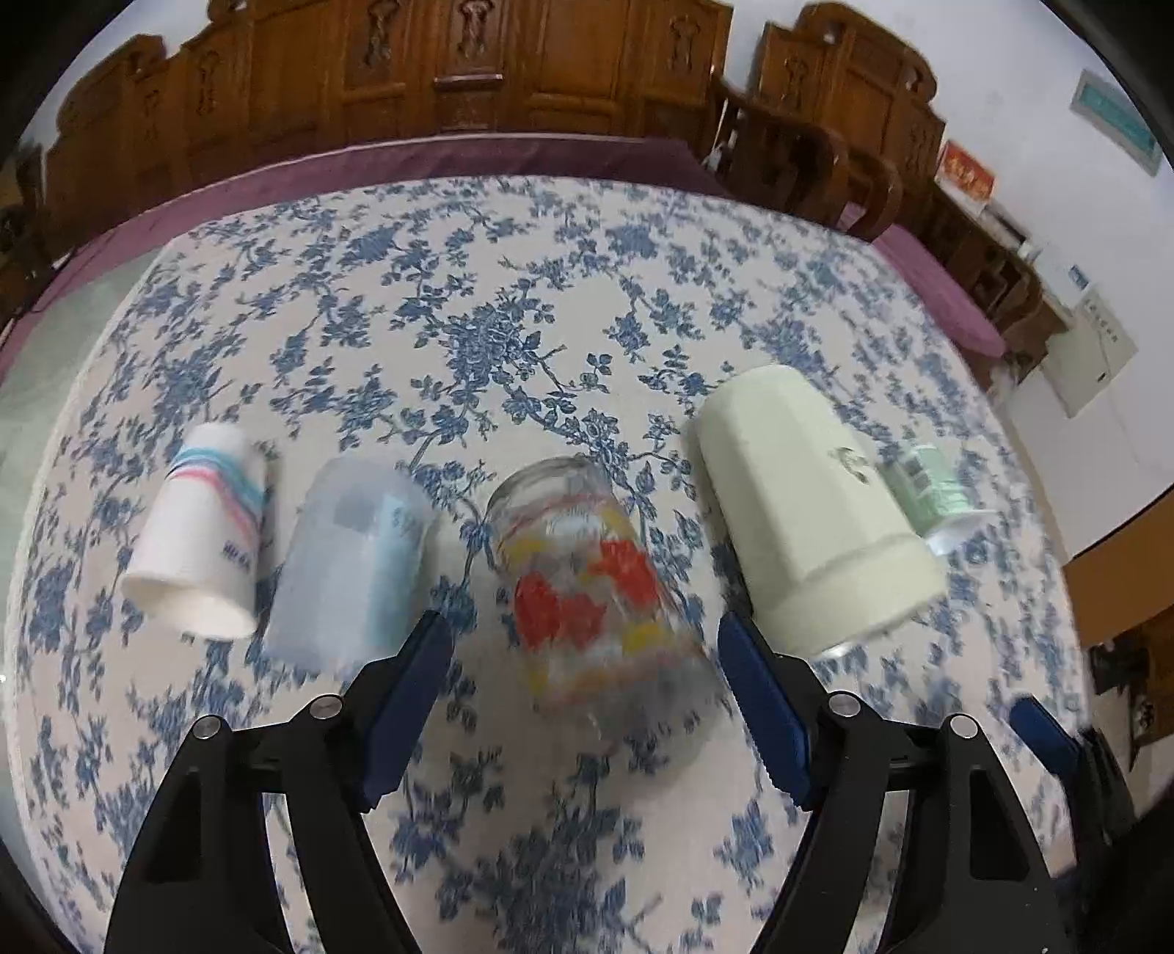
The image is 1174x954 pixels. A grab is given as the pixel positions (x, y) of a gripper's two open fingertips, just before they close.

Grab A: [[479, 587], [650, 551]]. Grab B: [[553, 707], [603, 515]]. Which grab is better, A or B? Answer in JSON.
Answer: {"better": "A", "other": "too_narrow"}

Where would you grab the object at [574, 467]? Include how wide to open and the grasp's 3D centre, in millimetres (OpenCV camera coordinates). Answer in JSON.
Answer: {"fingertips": [[478, 602], [660, 564]], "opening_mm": 76, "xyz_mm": [-5, 33, 176]}

